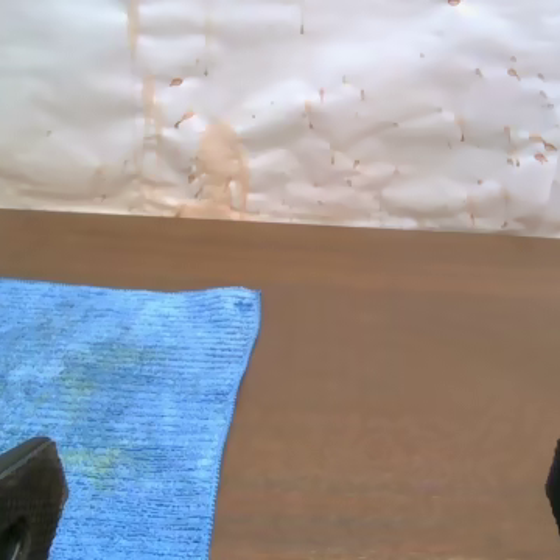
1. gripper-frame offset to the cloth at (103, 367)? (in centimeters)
left 15.6 cm, down 14.8 cm and forward 22.3 cm
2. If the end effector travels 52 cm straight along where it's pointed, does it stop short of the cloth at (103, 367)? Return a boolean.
false
